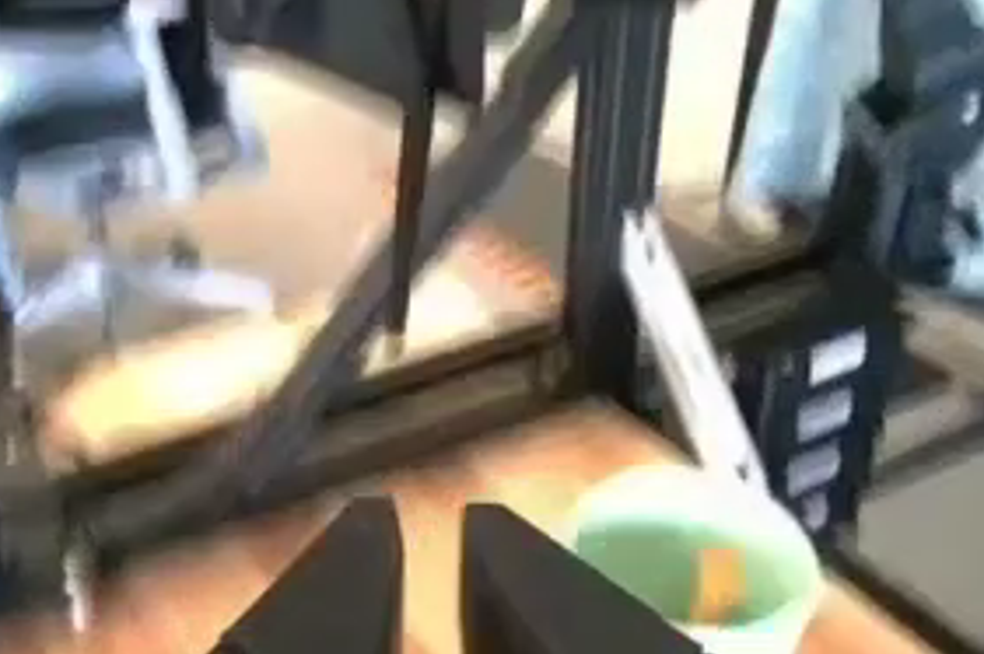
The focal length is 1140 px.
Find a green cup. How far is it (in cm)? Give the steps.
Pixel: (663, 512)
Edges: (608, 480), (806, 623)
Apparent span = √((806 - 608)² + (623 - 480)²) = 244 px
Physical span ≈ 8.3 cm
Depth = focal length × physical span / apparent span = 1140 × 8.3 / 244 = 38.8 cm
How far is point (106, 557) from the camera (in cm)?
53.1
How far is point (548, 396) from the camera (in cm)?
63.3
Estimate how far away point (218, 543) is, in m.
0.56
